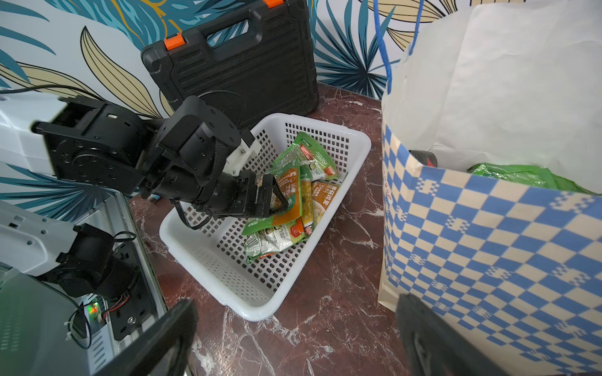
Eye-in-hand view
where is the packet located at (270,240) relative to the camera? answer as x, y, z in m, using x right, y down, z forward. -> -0.048, 0.098, 0.401
